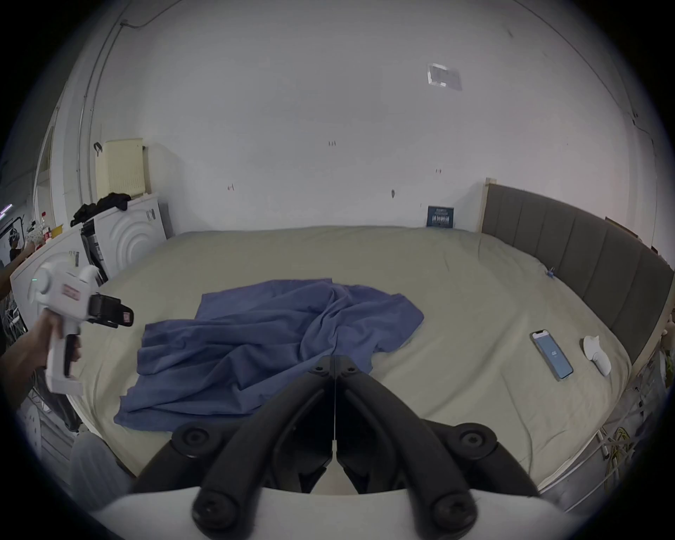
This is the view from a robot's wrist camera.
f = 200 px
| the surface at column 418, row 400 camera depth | 9.4 in |
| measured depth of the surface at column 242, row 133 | 35.7 in |
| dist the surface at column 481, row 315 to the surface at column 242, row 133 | 54.1 in |
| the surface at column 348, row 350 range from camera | 12.2 in |
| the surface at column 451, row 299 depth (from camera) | 17.5 in |
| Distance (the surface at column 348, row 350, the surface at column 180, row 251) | 37.4 in |
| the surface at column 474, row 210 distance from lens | 40.9 in |
